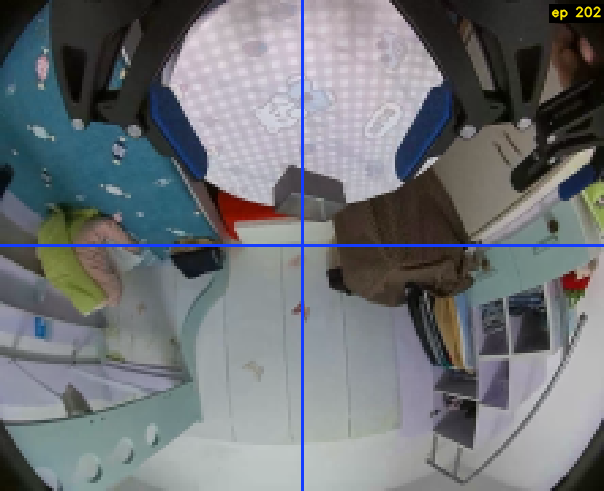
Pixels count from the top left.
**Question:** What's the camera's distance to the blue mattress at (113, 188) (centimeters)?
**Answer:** About 79 centimeters

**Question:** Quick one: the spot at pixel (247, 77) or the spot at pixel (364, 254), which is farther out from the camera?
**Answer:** The spot at pixel (364, 254)

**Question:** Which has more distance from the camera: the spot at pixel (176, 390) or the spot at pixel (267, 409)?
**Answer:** The spot at pixel (267, 409)

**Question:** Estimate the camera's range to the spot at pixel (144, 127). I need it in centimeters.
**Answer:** About 6 centimeters

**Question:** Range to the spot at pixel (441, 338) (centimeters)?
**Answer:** About 109 centimeters

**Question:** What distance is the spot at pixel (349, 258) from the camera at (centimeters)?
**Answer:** About 116 centimeters

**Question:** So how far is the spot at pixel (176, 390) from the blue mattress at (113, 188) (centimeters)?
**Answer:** About 113 centimeters

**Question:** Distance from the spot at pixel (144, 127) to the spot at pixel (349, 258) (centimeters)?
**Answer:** About 115 centimeters

